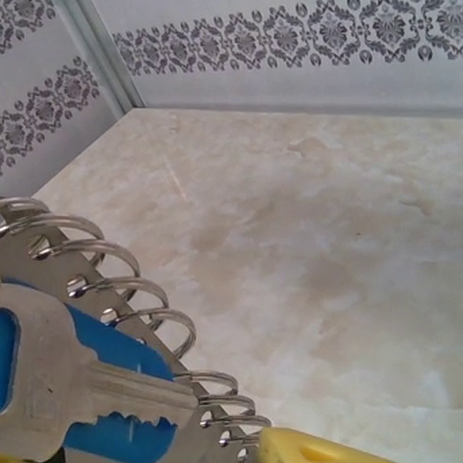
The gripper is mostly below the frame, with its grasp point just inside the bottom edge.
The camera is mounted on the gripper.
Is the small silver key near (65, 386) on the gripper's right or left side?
left
